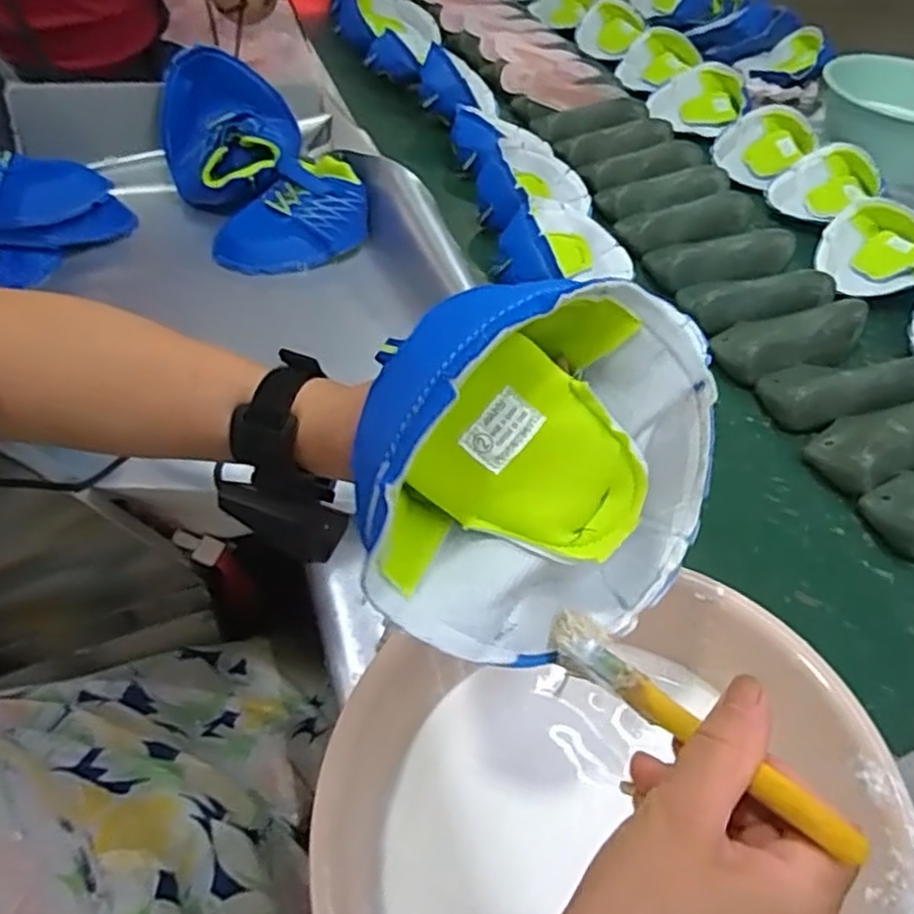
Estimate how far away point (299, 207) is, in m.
0.85
